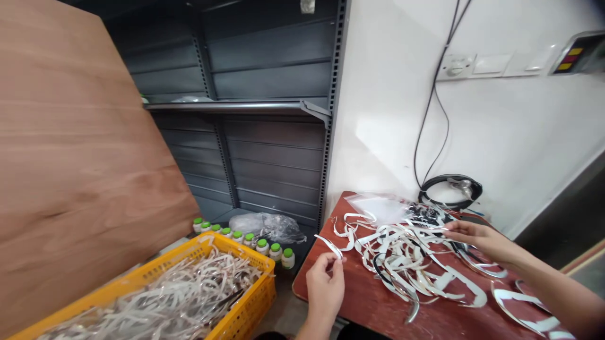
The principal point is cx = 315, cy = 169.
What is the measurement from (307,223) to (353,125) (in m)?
0.851

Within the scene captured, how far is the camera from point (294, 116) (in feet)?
1.978

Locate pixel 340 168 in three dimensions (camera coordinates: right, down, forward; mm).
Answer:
(135, -9, 794)

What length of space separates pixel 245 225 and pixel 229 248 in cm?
18.8

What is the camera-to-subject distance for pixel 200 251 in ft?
2.475

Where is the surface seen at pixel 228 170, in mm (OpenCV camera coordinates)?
(-614, 5, 1059)

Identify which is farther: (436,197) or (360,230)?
(436,197)

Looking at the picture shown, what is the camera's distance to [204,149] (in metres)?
1.010

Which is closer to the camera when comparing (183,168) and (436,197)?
(436,197)

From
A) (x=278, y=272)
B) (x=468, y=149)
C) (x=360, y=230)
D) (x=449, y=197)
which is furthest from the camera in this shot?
(x=278, y=272)

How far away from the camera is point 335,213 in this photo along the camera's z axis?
0.613 m

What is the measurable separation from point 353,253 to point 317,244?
10.4 centimetres

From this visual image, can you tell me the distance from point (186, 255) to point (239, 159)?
69.7 cm

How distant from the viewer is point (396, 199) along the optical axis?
2.386 feet

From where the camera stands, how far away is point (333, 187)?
86.8 centimetres

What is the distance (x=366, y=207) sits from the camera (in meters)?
0.654

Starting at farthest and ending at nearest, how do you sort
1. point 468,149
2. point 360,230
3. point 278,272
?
point 278,272
point 468,149
point 360,230

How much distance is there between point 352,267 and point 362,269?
23 mm

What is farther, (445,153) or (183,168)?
(183,168)

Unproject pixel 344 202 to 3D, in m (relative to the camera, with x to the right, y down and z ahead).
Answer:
(0.133, 0.201, 0.694)

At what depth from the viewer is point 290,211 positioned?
1.017 metres

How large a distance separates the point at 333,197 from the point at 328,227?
39.7 cm

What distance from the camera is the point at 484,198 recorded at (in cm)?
63.6
